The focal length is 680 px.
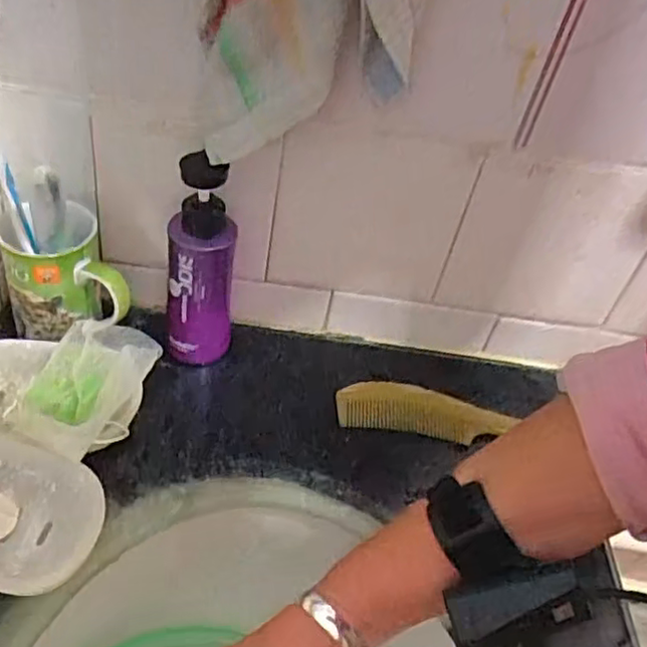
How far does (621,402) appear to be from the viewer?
15.69 inches

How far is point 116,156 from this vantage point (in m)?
0.523

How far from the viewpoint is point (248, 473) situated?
0.527 meters

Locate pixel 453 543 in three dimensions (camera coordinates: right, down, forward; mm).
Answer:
(71, 126, 389)

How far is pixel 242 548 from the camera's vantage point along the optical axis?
545mm

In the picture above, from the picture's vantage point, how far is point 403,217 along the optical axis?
575 millimetres

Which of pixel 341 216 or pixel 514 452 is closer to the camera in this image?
pixel 514 452

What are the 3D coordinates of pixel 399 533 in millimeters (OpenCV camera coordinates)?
(43, 127, 404)

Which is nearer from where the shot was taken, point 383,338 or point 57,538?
point 57,538

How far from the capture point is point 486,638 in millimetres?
356

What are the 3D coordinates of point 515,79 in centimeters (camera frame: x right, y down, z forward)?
(12.8, -16.4, 50.3)

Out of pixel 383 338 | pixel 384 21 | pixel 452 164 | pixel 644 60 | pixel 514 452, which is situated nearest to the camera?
pixel 514 452

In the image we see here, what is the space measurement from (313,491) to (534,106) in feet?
1.055

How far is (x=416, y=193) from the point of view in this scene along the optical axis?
1.836ft

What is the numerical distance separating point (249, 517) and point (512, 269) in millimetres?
305

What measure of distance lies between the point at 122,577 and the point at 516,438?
33.4cm

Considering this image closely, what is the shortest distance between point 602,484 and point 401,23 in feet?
0.981

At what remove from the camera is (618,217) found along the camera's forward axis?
570 millimetres

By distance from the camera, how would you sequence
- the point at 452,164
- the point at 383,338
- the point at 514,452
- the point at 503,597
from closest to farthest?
the point at 503,597 < the point at 514,452 < the point at 452,164 < the point at 383,338

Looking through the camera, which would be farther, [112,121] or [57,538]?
[112,121]

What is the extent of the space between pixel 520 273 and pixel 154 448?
34.1 cm

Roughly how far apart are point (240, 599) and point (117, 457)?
15.9 centimetres

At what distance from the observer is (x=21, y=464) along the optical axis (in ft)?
1.483
